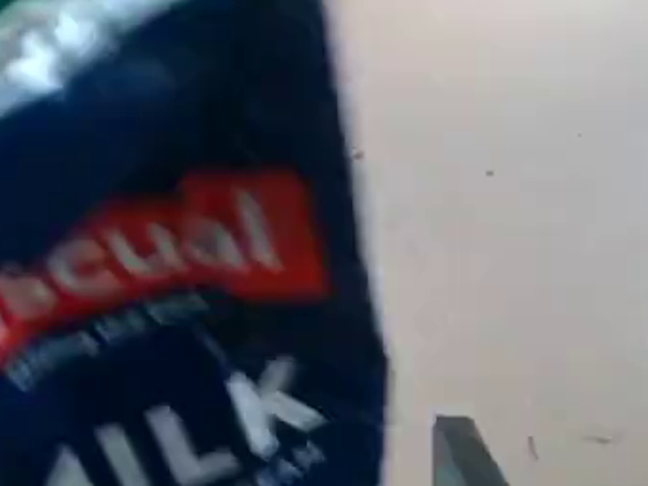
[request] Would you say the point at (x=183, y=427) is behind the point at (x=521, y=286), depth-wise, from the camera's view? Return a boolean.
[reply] false
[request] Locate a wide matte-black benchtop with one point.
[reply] wide matte-black benchtop not found
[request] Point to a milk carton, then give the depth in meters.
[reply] (x=90, y=275), 0.08 meters
